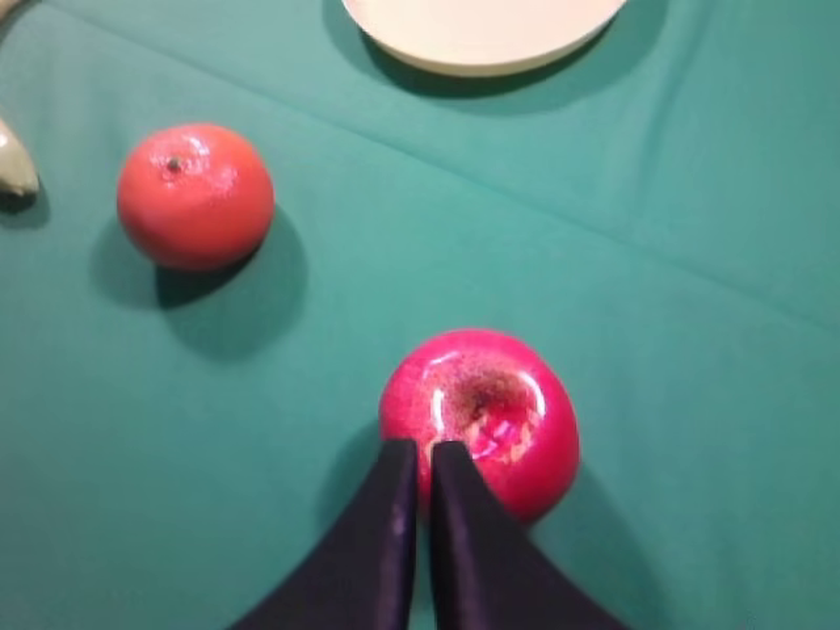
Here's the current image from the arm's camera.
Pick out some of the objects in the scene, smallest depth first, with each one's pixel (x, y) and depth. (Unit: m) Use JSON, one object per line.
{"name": "red apple", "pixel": [486, 390], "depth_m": 0.234}
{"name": "red tomato", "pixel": [192, 197], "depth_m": 0.299}
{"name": "beige bowl", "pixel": [467, 38], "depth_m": 0.389}

